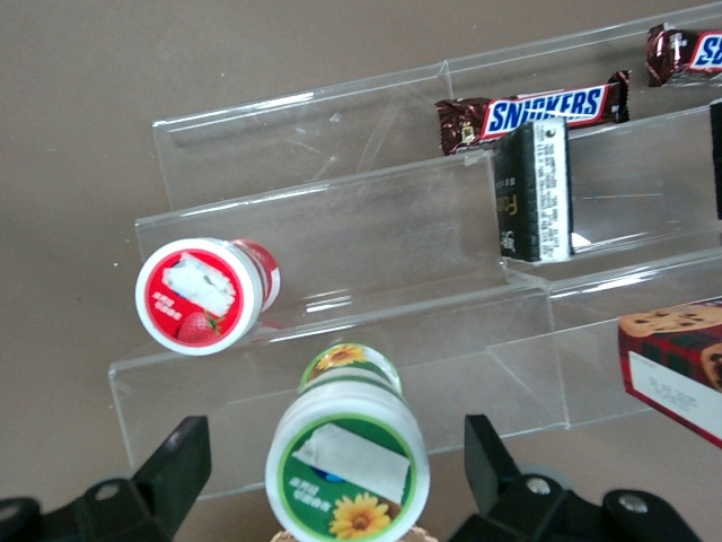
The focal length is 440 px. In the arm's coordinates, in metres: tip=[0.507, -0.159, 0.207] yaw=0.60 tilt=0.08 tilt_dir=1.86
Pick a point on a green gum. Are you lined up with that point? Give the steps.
Green gum: at (345, 464)
Going straight down, the gripper lands at: (339, 421)
Offset right in the picture ~ 0.002 m
Offset up in the picture ~ -0.008 m
Picture right, in the arm's axes = (cos(yaw), sin(yaw)) = (cos(0.60), sin(0.60)) = (0.825, 0.565)
Picture up, in the arm's axes = (-sin(yaw), cos(yaw)) = (-0.565, 0.825)
Move = offset right * picture right + offset up * picture up = 0.002 * (0.825, 0.565) + (-0.008) * (-0.565, 0.825) = (0.006, -0.005) m
Target = tip + move = (0.507, -0.159) + (0.006, -0.005) = (0.513, -0.164) m
Length of the move = sqrt(0.006**2 + (-0.005)**2) = 0.008 m
Lined up (within 0.02 m)? 0.008 < 0.02, so yes
